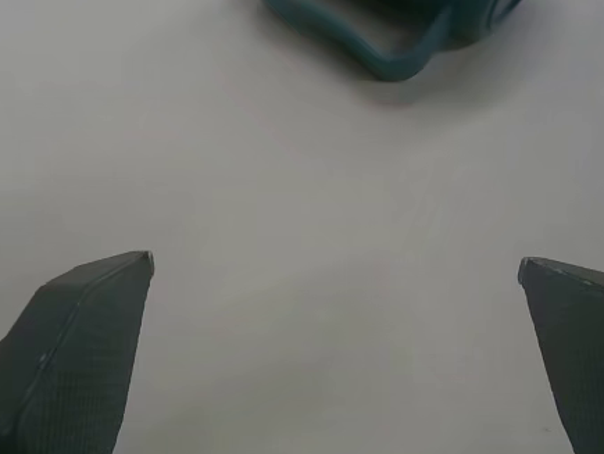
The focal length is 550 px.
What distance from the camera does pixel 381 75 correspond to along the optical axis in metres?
0.213

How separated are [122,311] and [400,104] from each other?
15.4 centimetres

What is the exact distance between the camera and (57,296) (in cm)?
7.3

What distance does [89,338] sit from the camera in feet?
0.236

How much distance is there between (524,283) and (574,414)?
28 mm

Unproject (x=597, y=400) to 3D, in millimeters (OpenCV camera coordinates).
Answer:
(42, 24, 76)

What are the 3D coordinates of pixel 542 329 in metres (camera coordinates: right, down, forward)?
(0.042, 0.018, 0.094)

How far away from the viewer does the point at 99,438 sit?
74 mm

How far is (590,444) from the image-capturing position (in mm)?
77

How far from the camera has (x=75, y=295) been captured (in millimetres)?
73

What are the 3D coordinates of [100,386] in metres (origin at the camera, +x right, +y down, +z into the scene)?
(-0.028, 0.022, 0.075)

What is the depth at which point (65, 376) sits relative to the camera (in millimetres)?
65

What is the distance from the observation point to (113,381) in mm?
80

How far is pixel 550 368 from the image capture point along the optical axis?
0.295 feet
